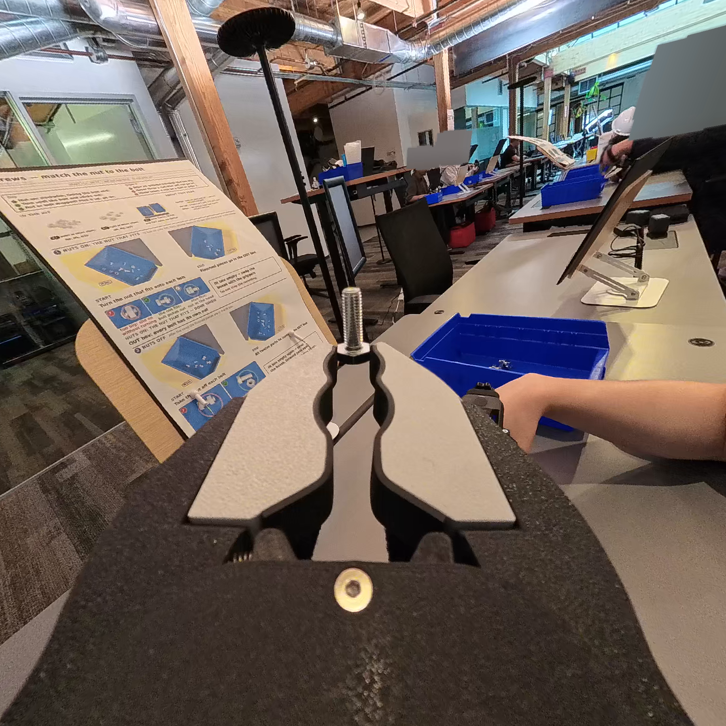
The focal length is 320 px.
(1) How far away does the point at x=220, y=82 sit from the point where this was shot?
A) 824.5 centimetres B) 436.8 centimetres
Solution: B
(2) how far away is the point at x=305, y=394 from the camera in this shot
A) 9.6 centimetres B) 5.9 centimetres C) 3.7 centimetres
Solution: A
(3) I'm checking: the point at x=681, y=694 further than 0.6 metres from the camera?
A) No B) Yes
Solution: A
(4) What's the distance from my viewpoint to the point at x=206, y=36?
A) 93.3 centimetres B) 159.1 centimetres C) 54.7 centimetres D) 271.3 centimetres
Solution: D
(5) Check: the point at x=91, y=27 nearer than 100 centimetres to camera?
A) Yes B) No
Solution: B
